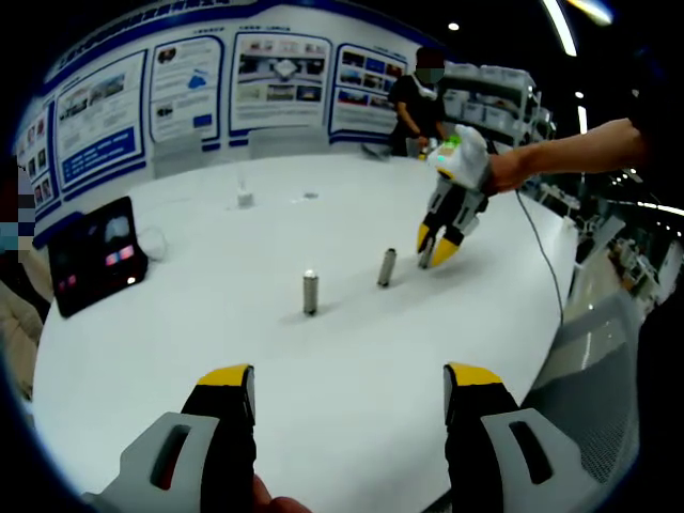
* **the spot at pixel column 314, row 375 depth value:** 19.8 cm
* **the spot at pixel column 473, row 381 vs the spot at pixel column 402, row 196 nearer:** the spot at pixel column 473, row 381
* **camera range to the spot at pixel column 464, row 322:** 26.8 cm
* **depth offset the spot at pixel column 186, row 193 relative to the spot at pixel column 177, row 277:** 27.5 cm
* **the spot at pixel column 374, row 106 z-depth:** 213.6 cm
